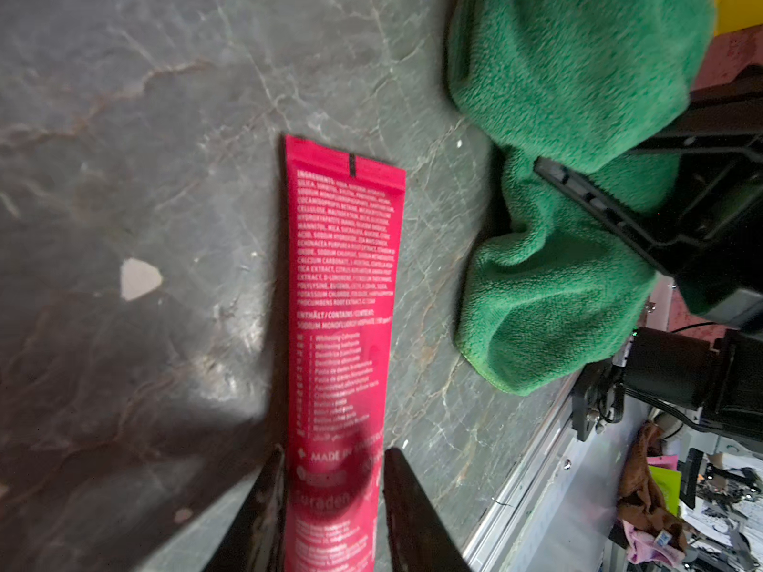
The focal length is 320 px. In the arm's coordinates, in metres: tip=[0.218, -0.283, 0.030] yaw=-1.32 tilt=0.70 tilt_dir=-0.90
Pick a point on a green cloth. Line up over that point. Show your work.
Green cloth: at (570, 78)
Spot straight below the gripper: (337, 465)
Offset right in the image ~ 0.081 m
Offset up in the image ~ 0.109 m
Image right, in the arm's axes = (cos(yaw), sin(yaw)) = (cos(-1.32), sin(-1.32)) = (0.248, -0.969)
Image up, in the arm's axes = (-sin(yaw), cos(yaw)) = (0.969, 0.248)
Move = offset right * image right + offset up * image up = 0.081 * (0.248, -0.969) + 0.109 * (0.969, 0.248) = (0.126, -0.051) m
Goal = tip + move = (0.218, -0.283) + (0.126, -0.051) = (0.344, -0.334) m
Distance to move = sqrt(0.126**2 + (-0.051)**2) = 0.136 m
Lined up already (within 0.02 m)? 0.136 >= 0.02, so no
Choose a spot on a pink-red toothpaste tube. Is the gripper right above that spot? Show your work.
Pink-red toothpaste tube: at (345, 189)
Spot straight below the gripper: (337, 465)
Offset right in the image ~ 0.010 m
Offset up in the image ~ 0.075 m
Image right, in the arm's axes = (cos(yaw), sin(yaw)) = (cos(-1.32), sin(-1.32)) = (0.248, -0.969)
Image up, in the arm's axes = (-sin(yaw), cos(yaw)) = (0.969, 0.248)
Move = offset right * image right + offset up * image up = 0.010 * (0.248, -0.969) + 0.075 * (0.969, 0.248) = (0.075, 0.009) m
Goal = tip + move = (0.218, -0.283) + (0.075, 0.009) = (0.293, -0.274) m
Distance to move = sqrt(0.075**2 + 0.009**2) = 0.076 m
Lined up (within 0.02 m)? 0.076 >= 0.02, so no
